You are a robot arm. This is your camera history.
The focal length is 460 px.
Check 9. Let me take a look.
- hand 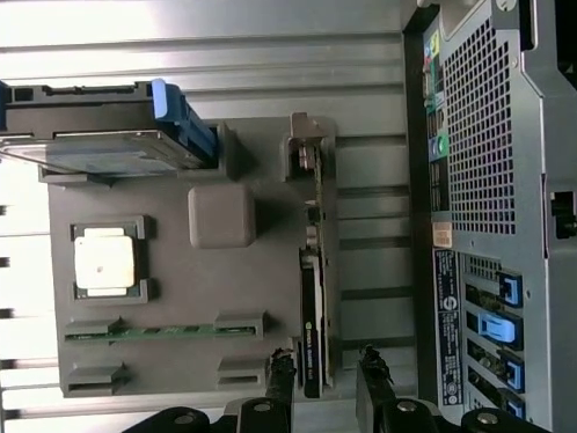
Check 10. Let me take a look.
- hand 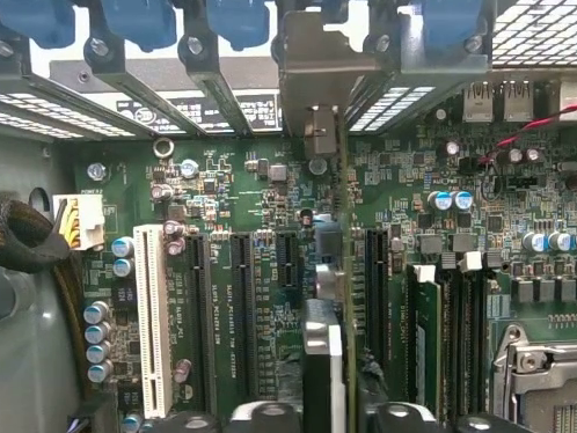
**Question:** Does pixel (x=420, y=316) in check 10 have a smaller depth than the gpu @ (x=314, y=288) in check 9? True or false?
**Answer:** True

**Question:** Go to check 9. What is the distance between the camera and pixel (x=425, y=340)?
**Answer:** Approx. 34.0 centimetres

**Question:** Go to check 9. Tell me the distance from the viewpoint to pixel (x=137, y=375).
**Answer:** Approx. 34.9 centimetres

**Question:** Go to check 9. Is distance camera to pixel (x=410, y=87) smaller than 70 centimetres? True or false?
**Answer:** True

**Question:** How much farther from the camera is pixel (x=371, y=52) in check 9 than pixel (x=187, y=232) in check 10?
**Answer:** 14.7 centimetres

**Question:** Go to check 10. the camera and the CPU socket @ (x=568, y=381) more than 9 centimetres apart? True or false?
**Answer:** True

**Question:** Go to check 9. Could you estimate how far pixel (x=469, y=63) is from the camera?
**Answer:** Approx. 25.8 centimetres

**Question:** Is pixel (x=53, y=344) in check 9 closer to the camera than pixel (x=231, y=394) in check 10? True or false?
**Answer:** False

